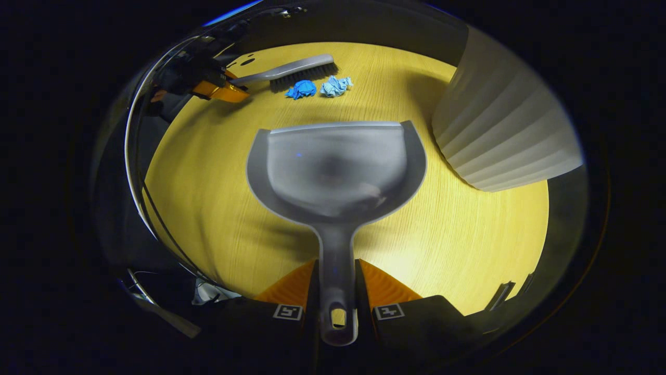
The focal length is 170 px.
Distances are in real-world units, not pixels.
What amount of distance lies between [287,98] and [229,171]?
0.17 metres

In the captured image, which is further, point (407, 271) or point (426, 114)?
point (426, 114)

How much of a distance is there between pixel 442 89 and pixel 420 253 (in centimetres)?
35.5

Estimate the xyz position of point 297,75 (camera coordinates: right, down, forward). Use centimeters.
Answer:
(-7.0, -25.7, 24.4)

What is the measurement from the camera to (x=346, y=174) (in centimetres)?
17.3

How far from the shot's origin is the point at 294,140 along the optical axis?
17.9 cm

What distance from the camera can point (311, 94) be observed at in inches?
9.30

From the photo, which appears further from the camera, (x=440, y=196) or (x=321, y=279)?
(x=440, y=196)

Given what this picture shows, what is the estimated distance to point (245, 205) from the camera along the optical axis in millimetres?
206

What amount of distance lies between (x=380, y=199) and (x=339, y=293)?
108 millimetres

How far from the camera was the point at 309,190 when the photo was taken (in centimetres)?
17.1

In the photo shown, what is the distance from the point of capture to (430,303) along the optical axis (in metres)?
0.06

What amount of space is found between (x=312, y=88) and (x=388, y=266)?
31.6 cm

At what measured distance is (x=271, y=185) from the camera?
16.9cm

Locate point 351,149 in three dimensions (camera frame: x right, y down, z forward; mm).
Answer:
(20, -52, 175)

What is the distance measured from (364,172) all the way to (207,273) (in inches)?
11.95

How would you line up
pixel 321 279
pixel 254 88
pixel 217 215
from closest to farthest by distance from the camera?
pixel 321 279 → pixel 217 215 → pixel 254 88

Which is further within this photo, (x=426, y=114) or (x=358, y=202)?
(x=426, y=114)

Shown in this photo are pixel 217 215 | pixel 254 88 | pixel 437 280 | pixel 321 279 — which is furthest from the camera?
pixel 254 88

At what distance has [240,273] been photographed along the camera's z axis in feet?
0.60

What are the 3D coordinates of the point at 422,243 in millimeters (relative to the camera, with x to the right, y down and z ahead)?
(108, 72, 173)

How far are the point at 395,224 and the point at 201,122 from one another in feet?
1.48

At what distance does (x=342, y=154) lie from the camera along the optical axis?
0.17 metres
